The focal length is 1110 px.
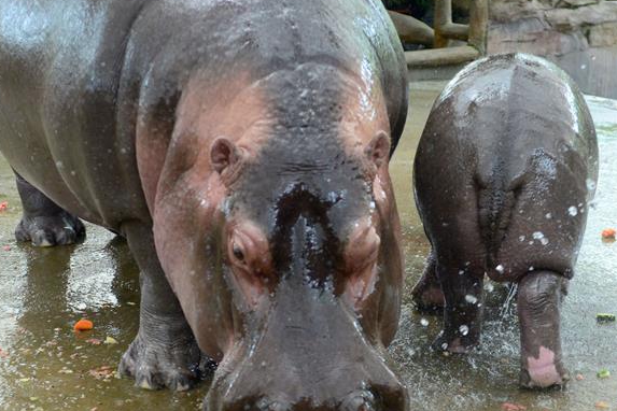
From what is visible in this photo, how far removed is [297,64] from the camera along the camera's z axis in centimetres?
264

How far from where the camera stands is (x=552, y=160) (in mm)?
3219

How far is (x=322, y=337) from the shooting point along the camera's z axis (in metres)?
2.40

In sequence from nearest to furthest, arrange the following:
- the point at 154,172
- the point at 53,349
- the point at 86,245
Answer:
the point at 154,172 < the point at 53,349 < the point at 86,245

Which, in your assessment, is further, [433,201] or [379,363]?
[433,201]

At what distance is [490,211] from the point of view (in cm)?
325

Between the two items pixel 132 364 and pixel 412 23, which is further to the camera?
pixel 412 23

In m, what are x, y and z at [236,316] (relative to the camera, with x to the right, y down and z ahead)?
(-0.16, 0.25, 2.51)

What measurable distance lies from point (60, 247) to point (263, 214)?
241cm

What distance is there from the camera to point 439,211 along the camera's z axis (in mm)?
3332

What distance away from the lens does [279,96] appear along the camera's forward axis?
101 inches

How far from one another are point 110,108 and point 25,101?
2.02 feet

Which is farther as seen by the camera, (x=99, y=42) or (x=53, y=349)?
(x=53, y=349)

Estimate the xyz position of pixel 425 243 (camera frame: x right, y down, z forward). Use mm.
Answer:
(485, 158, 4606)

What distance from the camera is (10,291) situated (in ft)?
13.5

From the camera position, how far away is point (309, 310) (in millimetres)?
2416

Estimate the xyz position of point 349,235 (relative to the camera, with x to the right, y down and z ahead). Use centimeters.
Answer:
(9, 6, 243)

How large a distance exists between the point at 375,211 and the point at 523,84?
42.9 inches

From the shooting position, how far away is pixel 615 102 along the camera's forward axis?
7.92m

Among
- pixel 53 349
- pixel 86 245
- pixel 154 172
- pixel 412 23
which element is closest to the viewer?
pixel 154 172

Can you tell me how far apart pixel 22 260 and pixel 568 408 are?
234 cm

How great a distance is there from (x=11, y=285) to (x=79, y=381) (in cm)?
99

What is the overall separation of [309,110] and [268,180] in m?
0.21
